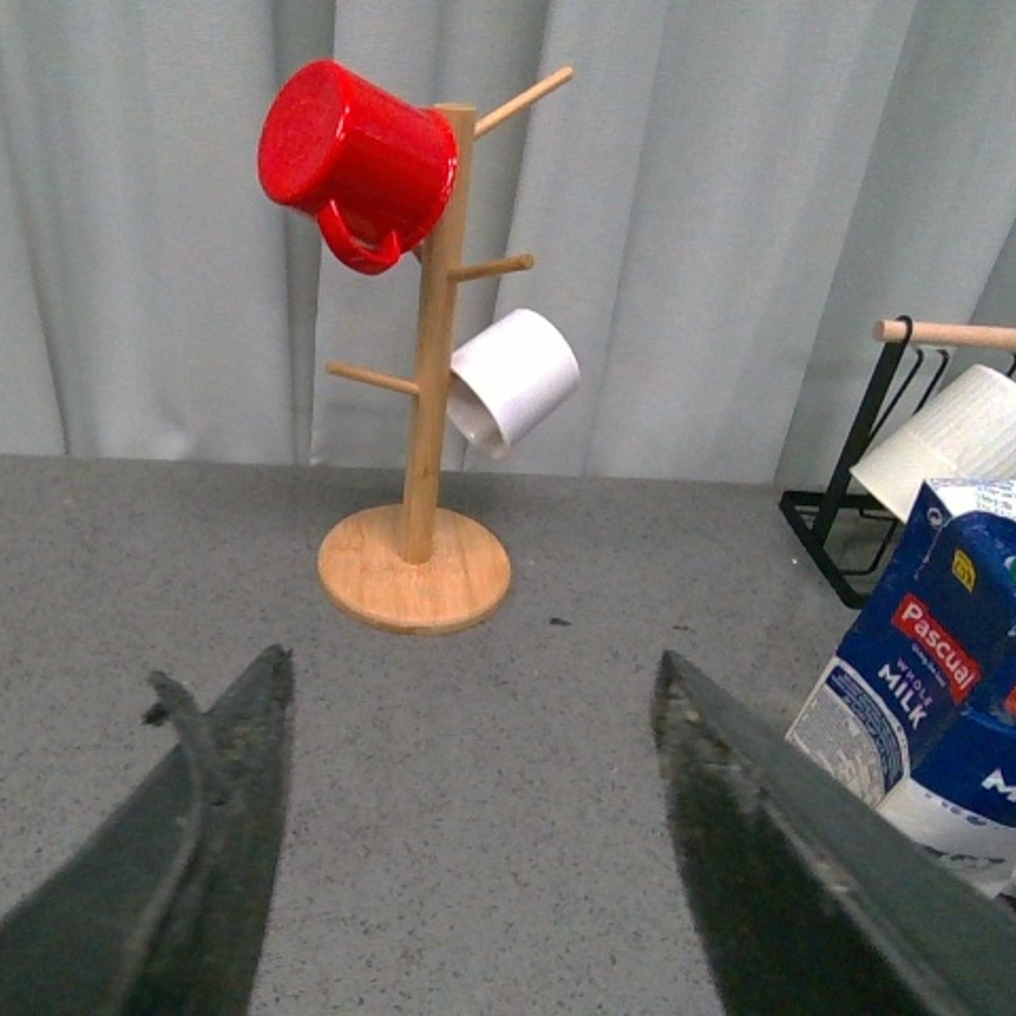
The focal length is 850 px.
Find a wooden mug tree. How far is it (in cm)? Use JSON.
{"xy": [411, 566], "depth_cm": 56.3}
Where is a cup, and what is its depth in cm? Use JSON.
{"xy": [515, 371], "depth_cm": 49.5}
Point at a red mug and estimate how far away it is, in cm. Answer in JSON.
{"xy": [354, 157], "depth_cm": 37.0}
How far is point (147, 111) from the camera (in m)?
0.539
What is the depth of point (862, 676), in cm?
35.5
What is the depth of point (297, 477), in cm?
67.0
